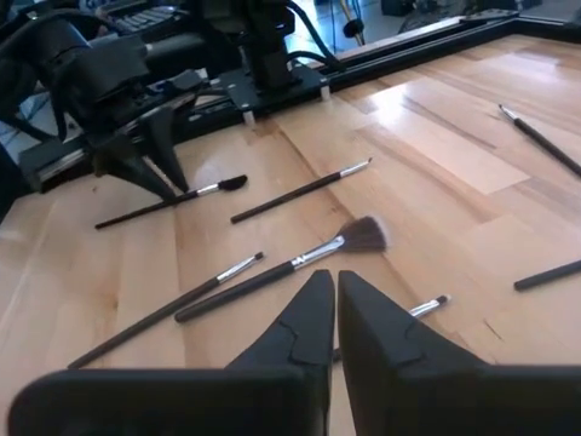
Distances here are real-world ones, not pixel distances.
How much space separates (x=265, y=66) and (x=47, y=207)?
0.304m

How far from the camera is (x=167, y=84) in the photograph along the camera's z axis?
1.289ft

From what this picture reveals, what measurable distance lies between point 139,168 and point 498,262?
0.299 m

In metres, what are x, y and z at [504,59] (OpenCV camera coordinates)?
(0.271, -0.200, 0.490)

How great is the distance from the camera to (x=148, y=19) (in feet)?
2.893

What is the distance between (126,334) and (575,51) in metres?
0.562

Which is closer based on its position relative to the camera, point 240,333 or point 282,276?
point 240,333

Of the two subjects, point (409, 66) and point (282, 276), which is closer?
point (282, 276)

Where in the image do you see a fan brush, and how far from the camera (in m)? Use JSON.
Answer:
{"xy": [332, 247], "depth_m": 0.273}

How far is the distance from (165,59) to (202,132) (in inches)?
14.19

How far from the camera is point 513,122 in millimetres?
357

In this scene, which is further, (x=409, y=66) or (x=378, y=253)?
(x=409, y=66)

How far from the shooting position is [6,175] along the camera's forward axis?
462 millimetres

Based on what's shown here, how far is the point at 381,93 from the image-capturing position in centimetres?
48.8

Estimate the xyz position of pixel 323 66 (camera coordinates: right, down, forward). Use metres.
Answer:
(0.048, -0.217, 0.560)

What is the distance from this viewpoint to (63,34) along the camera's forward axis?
0.332 meters

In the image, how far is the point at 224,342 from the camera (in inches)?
9.07

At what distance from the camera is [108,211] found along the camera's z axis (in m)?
0.399
